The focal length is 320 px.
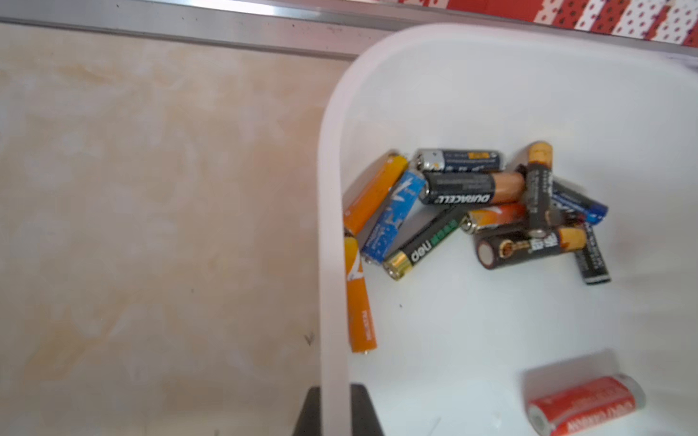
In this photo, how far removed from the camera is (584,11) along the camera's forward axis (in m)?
0.24

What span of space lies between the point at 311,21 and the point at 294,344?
166 millimetres

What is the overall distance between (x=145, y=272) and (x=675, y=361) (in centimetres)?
23.0

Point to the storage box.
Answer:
[328, 185]

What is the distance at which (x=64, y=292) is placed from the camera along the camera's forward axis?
0.391ft

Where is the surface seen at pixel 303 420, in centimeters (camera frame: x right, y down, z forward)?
(-1.1, 4.6, 7.7)

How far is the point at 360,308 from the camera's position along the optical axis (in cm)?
12.7

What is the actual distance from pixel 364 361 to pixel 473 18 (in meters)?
0.23

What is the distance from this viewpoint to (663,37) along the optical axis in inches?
10.38

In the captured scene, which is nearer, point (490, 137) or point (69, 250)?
point (69, 250)

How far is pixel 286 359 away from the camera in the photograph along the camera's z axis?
0.13m

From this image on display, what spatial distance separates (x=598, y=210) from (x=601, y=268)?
0.03m

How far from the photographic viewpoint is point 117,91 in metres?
0.14

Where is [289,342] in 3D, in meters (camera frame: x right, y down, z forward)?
(-0.025, 0.048, 0.131)

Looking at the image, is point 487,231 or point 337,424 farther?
point 487,231

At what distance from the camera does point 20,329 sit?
0.11 metres

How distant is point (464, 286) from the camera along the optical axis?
0.15 meters

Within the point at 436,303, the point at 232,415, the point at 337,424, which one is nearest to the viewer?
the point at 337,424
